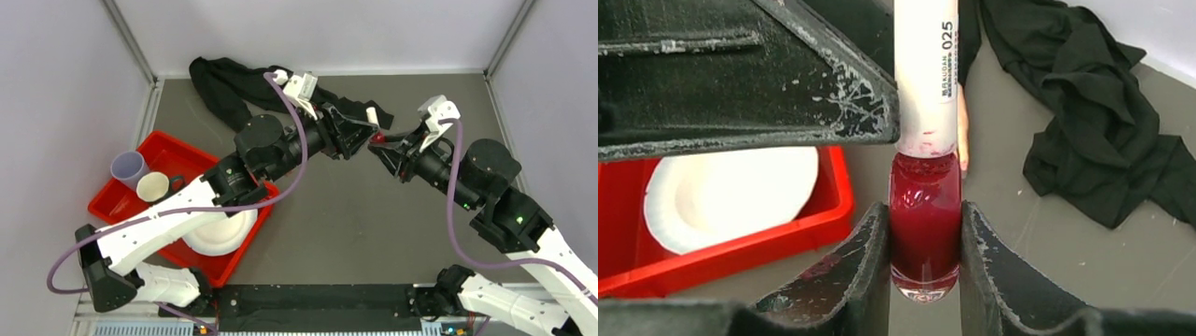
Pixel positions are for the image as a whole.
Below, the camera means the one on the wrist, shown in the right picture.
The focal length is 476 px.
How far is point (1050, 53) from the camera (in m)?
0.680
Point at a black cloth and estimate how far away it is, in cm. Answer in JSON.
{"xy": [1086, 96], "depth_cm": 55.7}
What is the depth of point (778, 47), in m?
0.102
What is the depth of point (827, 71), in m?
0.102
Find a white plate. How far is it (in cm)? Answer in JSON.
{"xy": [735, 194], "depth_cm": 58.3}
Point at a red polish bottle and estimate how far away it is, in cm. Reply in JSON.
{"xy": [926, 218], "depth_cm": 11.9}
